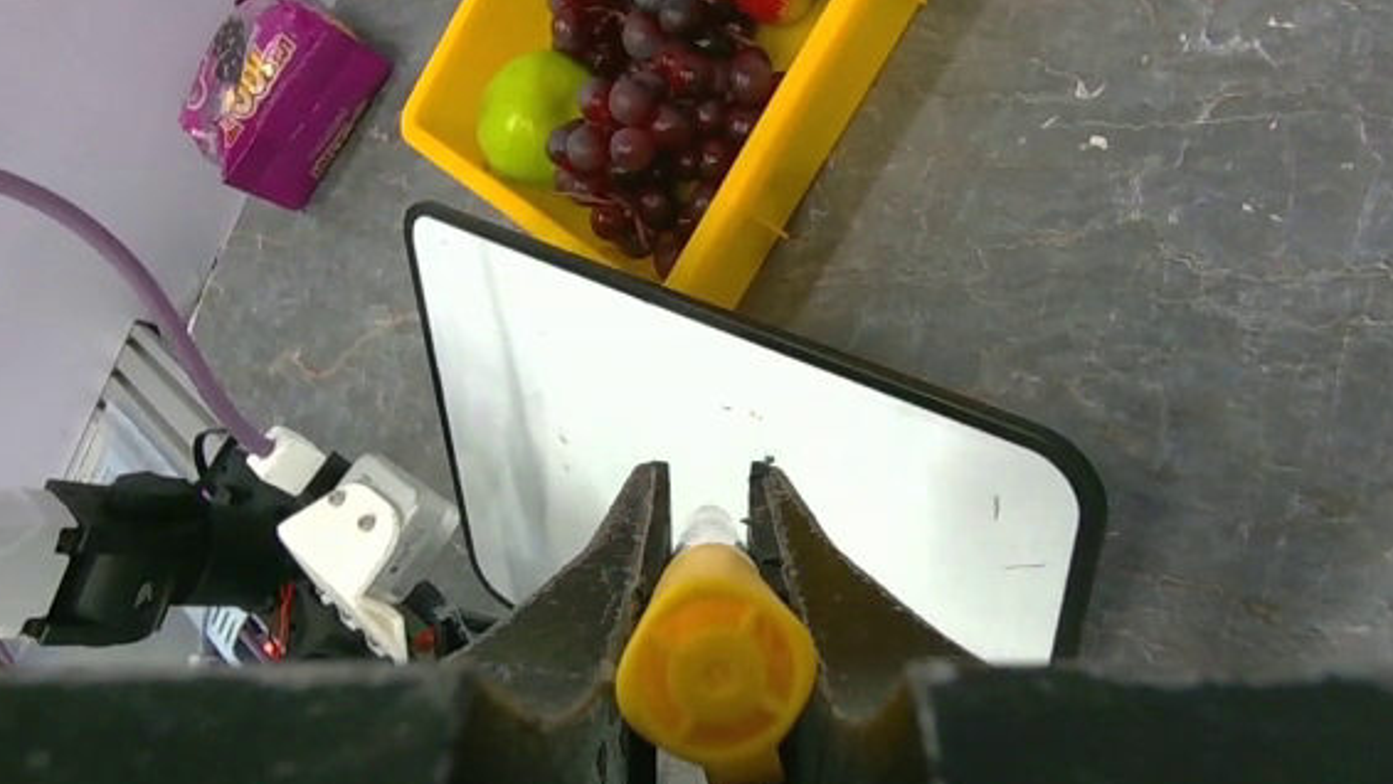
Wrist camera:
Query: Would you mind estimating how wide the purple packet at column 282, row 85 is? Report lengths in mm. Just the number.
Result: 115
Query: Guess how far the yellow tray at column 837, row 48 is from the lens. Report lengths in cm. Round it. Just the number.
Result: 41
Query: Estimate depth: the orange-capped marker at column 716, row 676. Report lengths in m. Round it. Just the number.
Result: 0.08
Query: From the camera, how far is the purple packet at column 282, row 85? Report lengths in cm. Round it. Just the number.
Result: 63
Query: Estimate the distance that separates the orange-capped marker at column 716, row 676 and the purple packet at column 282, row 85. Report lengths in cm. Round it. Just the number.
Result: 66
